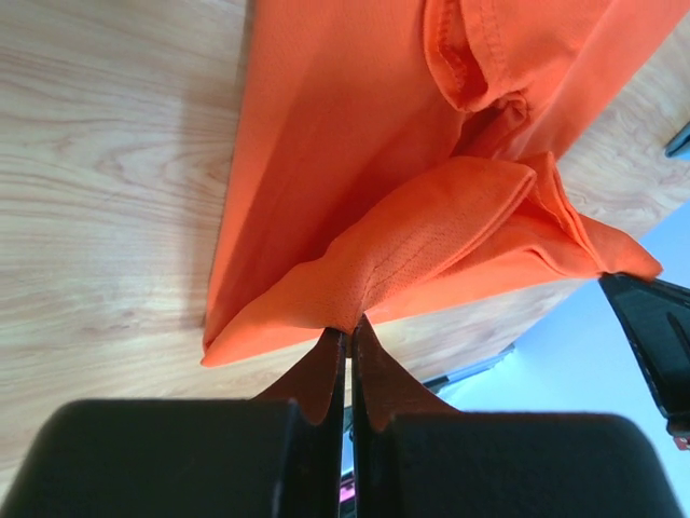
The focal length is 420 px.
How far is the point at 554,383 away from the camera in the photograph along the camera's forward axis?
0.806 metres

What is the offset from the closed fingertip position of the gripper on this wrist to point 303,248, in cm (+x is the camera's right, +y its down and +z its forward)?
(-2.4, -2.7, 6.8)

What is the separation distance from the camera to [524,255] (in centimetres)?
18.3

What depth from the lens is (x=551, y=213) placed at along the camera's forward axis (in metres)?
0.188

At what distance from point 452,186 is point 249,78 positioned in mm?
83

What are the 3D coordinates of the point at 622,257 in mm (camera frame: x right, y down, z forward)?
(142, -2, 218)

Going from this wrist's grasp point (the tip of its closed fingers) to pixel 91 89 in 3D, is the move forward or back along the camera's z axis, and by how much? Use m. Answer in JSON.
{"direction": "back", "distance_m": 0.026}

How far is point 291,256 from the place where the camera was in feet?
0.713

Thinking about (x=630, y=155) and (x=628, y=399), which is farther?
(x=628, y=399)

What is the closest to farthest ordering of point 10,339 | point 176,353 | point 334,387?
1. point 334,387
2. point 10,339
3. point 176,353

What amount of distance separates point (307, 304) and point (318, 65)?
0.279 ft

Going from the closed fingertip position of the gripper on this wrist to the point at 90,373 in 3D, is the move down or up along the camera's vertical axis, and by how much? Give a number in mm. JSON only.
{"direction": "down", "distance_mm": 43}

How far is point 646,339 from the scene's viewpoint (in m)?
0.230

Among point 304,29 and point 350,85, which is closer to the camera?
point 304,29

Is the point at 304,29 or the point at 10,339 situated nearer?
the point at 304,29

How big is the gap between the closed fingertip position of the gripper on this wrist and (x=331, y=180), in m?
0.075

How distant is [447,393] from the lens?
2.859ft

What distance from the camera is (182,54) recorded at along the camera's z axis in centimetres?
12.8

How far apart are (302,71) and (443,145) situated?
8.7 cm

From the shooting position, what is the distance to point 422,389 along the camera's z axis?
0.272ft

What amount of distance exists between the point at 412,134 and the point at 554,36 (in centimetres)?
6.8

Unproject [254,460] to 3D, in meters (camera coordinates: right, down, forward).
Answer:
(-0.007, 0.014, 0.030)

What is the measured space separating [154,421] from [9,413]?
0.273 metres

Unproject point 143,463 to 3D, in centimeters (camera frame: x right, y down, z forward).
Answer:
(-1.5, 1.4, 3.0)

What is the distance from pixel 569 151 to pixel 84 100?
0.295m

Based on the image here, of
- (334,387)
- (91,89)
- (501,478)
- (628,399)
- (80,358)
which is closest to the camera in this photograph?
(501,478)

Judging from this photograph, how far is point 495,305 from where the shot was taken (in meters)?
0.530
